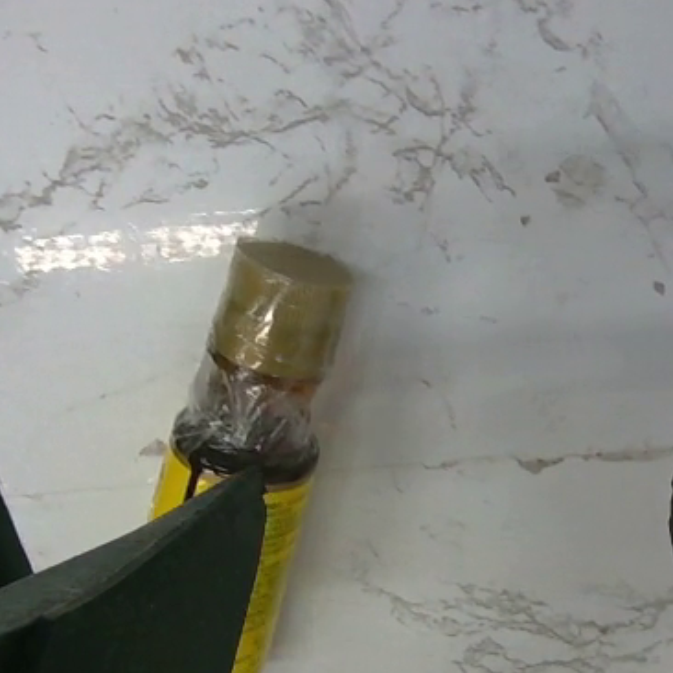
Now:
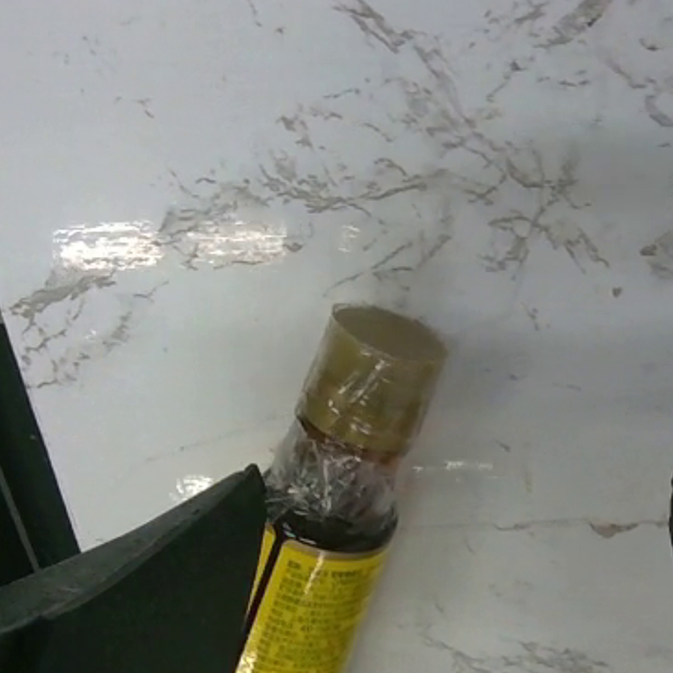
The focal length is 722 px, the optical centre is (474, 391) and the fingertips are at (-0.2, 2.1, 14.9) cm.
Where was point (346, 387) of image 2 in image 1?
[252, 313]
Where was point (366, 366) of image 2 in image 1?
[270, 291]
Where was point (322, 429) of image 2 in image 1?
[232, 359]
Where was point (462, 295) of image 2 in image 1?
[372, 228]
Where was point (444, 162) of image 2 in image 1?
[343, 92]
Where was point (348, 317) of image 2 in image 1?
[255, 249]
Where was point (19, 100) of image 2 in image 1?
out of view
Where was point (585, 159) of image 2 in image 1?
[483, 85]
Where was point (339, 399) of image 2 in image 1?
[245, 327]
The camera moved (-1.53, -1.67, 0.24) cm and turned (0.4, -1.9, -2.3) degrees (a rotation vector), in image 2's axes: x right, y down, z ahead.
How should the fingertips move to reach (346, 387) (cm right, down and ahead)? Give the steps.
Match in image 1: (252, 313)
Lens distortion: small
Without the rotation = (252, 313) rotated by (-0.4, 1.9, 2.3) degrees = (281, 311)
Parallax in y = 311 − 387 = -76 px
Pixels from centre = 311 − 391 = -80 px
Depth = (focal length × move down − pixels from centre × move ahead) / parallax = (722 × (-1.67) − (-80) × 0.24) / (-76) = (-1205.74 − (-19.2)) / (-76) = -1186.54 / (-76) = 15.6 cm
Right of the camera = (x − centre x) × depth / focal length = (346 − 474) × 15.6 / 722 = -2.8 cm
Down from the camera = (y − centre y) × depth / focal length = (387 − 391) × 15.6 / 722 = -0.1 cm
Offset = (right, down, depth) − fingertips = (-2.8, -0.1, 15.6) − (-0.2, 2.1, 14.9) = (-2.6, -2.2, 0.7) cm
Between the fingers? no
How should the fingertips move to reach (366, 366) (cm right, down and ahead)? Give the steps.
Match in image 1: (270, 291)
Lens distortion: small
Without the rotation = (270, 291) rotated by (-0.4, 1.9, 2.3) degrees = (300, 289)
Parallax in y = 289 − 366 = -77 px
Pixels from centre = 289 − 391 = -102 px
Depth = (focal length × move down − pixels from centre × move ahead) / parallax = (722 × (-1.67) − (-102) × 0.24) / (-77) = (-1205.74 − (-24.48)) / (-77) = -1181.26 / (-77) = 15.3 cm
Right of the camera = (x − centre x) × depth / focal length = (366 − 474) × 15.3 / 722 = -2.3 cm
Down from the camera = (y − centre y) × depth / focal length = (366 − 391) × 15.3 / 722 = -0.5 cm
Offset = (right, down, depth) − fingertips = (-2.3, -0.5, 15.3) − (-0.2, 2.1, 14.9) = (-2.1, -2.6, 0.4) cm
Between the fingers? no
